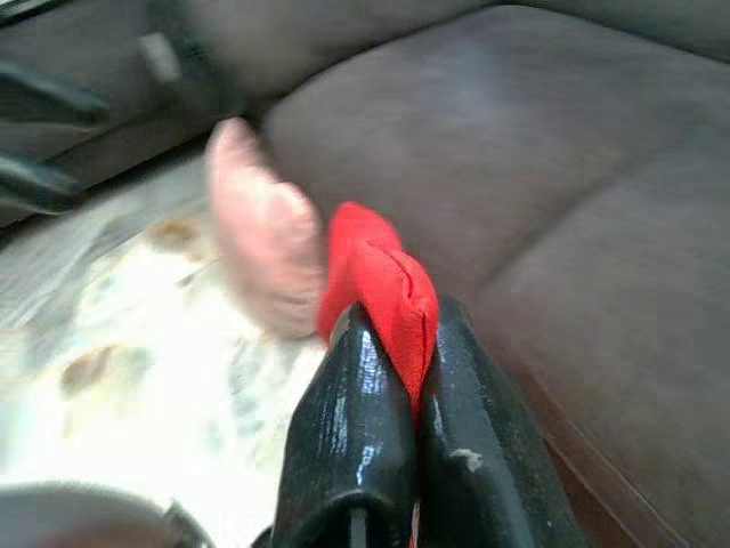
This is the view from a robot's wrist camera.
Please compute the straight-line distance between the point at 473,295 and the point at 389,352. Give it in millimeters. A rough figure will do. Tell me briefly.
Answer: Roughly 433 mm in a straight line.
Which is the more distant of the point at 473,295 and the point at 489,394? Tell me briefly.
Answer: The point at 473,295 is the farther one.
The point at 489,394 is how far from the point at 702,301 (millimeters)? A rough figure will do. Tell me briefly.
Answer: It comes to 412 mm.
Work out how far the point at 698,400 is from the point at 286,250. Give it in millimeters. A rough figure will do. Tell me briefly.
Answer: I'd say 604 mm.
distance camera the point at 702,301
Give it in millimeters. A rough figure will do. Tell me briefly.
Answer: It's about 379 mm away.
Camera distance of the point at 286,250 (millimeters)? A rough figure will do. Tell me briefly.
Answer: The point at 286,250 sits about 793 mm away.
Distance of the point at 698,400 from camera < 600 mm?
Answer: Yes
Camera distance of the point at 389,352 (millimeters)? A rough figure will do. Tell me briefly.
Answer: Around 67 mm.
